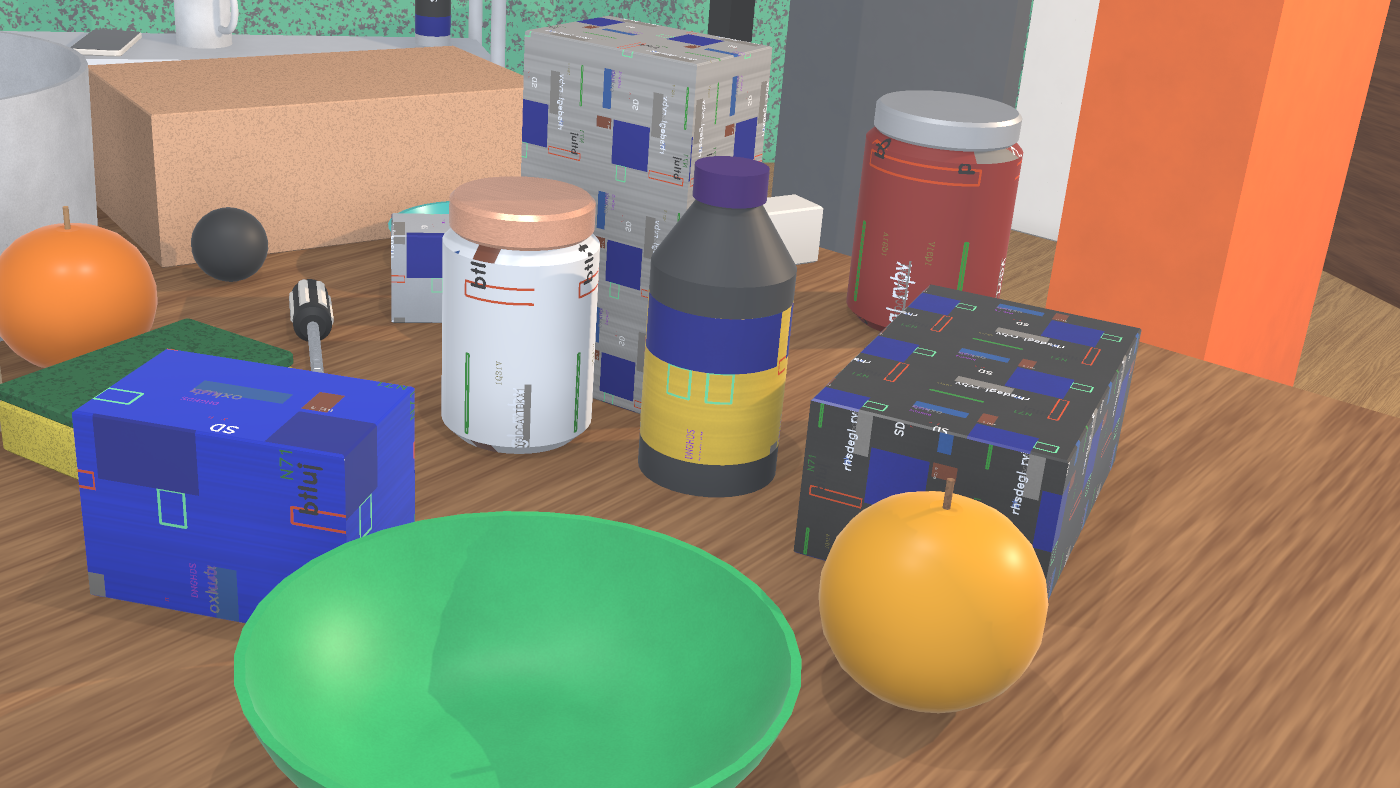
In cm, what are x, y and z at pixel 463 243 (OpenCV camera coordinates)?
(-9.7, -6.2, 61.8)

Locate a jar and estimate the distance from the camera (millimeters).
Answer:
(933, 200), 773 millimeters

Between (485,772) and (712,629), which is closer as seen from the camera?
(485,772)

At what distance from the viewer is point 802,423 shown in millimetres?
700

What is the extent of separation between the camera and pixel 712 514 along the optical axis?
61.1 cm

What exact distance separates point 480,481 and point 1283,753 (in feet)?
1.053

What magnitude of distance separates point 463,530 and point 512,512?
18 millimetres

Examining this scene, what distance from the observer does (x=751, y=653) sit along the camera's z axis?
46.4 cm

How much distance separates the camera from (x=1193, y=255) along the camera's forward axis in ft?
5.621

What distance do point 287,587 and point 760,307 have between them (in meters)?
0.225

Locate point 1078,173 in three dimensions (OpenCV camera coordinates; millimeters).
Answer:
(446, -260, 1771)

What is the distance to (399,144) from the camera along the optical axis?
881mm

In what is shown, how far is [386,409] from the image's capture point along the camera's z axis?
0.513 meters

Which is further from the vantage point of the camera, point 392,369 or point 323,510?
point 392,369

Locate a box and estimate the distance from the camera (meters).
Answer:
[296, 141], 0.843 meters

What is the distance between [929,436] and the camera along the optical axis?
0.546m

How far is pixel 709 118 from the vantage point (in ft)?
2.106

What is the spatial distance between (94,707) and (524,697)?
132mm

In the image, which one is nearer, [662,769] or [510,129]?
[662,769]
